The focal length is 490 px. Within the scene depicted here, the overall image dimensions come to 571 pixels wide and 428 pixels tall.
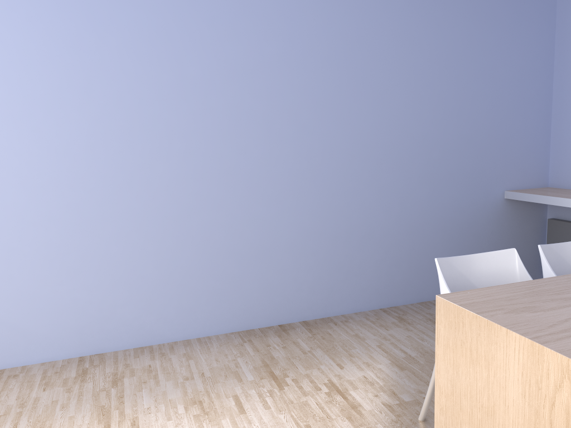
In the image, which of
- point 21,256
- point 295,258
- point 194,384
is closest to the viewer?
point 194,384

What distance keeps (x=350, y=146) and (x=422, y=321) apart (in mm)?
1361

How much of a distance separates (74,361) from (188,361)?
728 mm

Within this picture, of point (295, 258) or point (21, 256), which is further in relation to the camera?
point (295, 258)

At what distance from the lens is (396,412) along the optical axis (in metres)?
2.40

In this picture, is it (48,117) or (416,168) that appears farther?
(416,168)

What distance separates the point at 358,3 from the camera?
136 inches

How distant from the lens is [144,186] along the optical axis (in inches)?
124

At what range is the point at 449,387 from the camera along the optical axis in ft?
6.11

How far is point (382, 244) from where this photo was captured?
3.76 meters

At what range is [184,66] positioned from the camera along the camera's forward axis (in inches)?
123

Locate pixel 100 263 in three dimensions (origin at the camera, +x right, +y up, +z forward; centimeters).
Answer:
(-117, -31, 312)

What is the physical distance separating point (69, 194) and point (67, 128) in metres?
0.39

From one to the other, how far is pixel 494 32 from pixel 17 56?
335 cm

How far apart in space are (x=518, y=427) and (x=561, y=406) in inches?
8.4

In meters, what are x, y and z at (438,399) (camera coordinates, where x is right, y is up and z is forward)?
(0.60, -0.73, 1.94)

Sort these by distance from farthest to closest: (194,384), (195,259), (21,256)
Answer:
(195,259), (21,256), (194,384)

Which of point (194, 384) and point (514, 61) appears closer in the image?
point (194, 384)

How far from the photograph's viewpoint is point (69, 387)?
9.08 feet

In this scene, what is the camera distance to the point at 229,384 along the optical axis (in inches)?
108

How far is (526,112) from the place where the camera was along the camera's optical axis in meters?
4.03

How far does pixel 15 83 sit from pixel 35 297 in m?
1.28

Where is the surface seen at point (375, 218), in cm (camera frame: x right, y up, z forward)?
(68, -3, 371)
